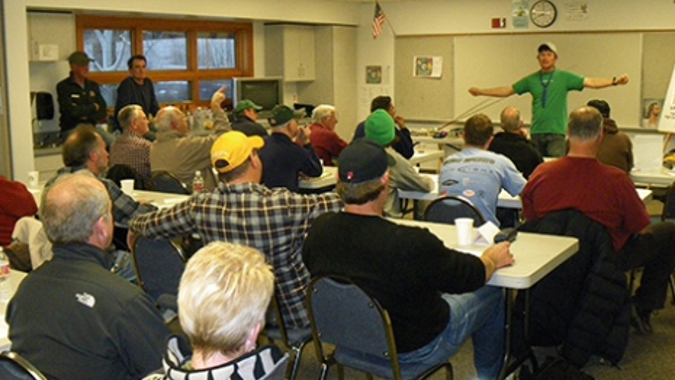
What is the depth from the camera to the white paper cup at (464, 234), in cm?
327.0
